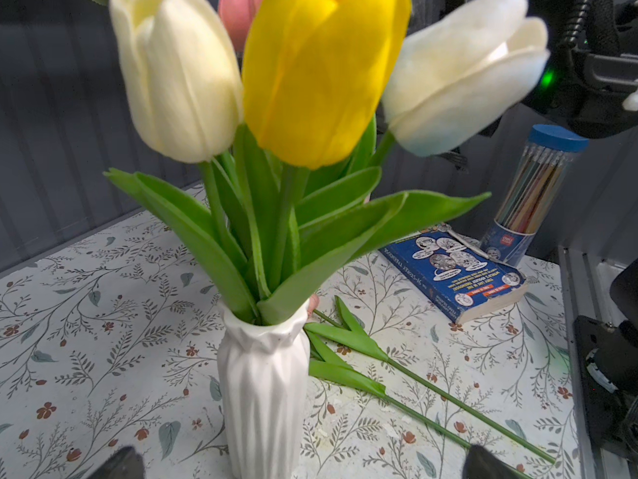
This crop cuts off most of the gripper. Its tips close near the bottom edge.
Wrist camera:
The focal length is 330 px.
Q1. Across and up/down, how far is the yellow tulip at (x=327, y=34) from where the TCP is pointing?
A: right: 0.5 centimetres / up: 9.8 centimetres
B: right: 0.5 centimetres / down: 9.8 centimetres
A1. A

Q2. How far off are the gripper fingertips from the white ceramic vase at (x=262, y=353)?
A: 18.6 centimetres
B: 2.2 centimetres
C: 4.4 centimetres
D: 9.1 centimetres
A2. D

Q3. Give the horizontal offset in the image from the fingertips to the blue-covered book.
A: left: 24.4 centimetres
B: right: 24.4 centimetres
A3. B

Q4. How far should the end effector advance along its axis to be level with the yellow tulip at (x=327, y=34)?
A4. 1.1 centimetres

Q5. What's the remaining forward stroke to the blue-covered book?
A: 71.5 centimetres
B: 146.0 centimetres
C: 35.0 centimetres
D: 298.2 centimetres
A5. C

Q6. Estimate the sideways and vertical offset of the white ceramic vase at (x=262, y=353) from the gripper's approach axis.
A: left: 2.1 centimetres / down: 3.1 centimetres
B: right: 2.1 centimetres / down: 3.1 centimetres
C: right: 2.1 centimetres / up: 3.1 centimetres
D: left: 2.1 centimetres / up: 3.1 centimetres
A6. A

